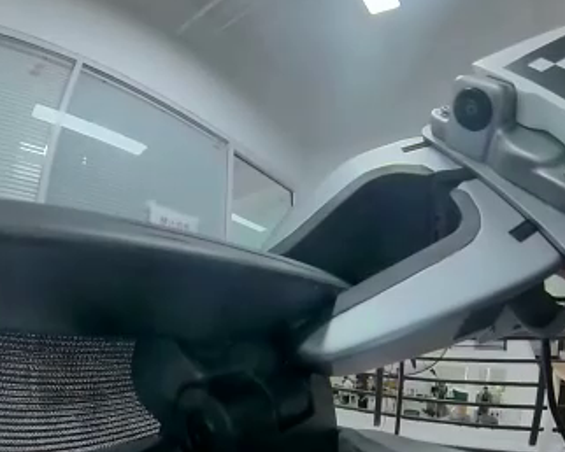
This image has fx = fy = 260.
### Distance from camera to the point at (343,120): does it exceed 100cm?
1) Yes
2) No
1) Yes

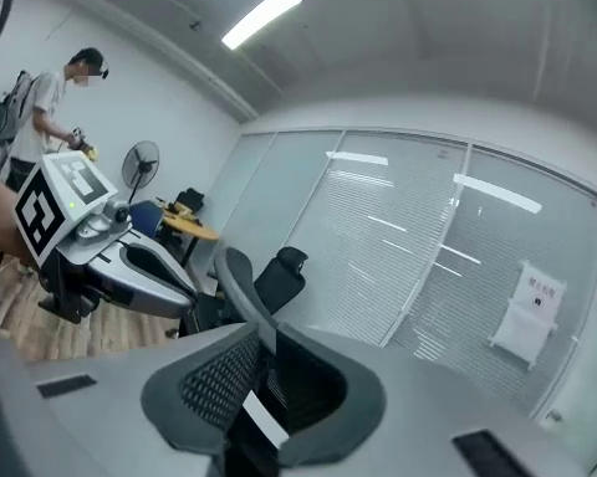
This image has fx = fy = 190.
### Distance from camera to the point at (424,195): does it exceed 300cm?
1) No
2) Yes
1) No

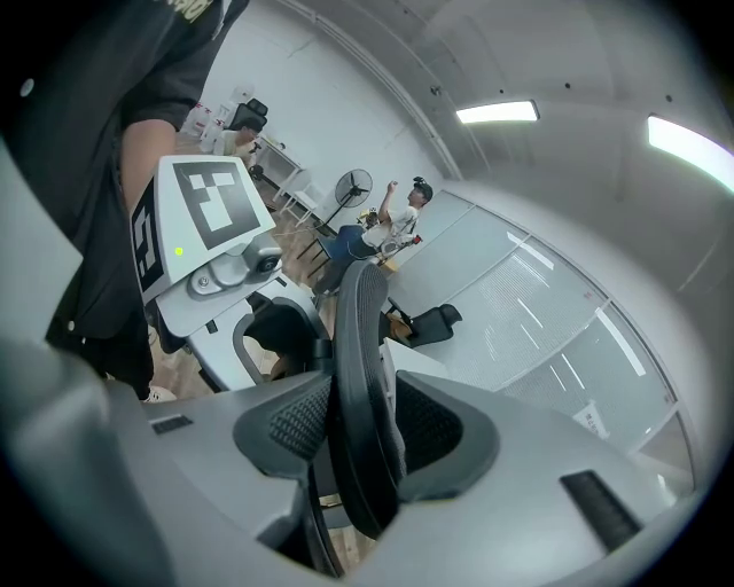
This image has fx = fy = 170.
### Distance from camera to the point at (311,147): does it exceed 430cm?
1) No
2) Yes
1) No

